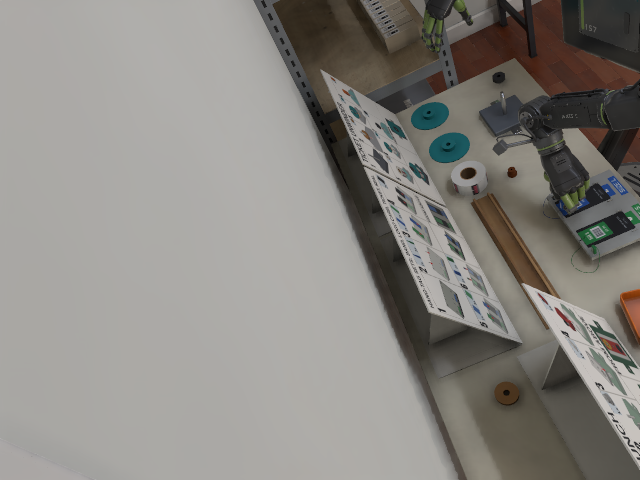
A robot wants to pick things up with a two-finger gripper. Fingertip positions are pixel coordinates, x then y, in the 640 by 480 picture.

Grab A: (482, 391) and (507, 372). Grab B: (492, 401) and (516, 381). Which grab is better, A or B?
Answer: B

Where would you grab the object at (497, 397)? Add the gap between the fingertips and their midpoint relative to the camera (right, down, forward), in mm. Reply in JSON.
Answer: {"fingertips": [[489, 397], [524, 389]], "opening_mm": 71, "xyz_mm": [380, 312, 1195]}

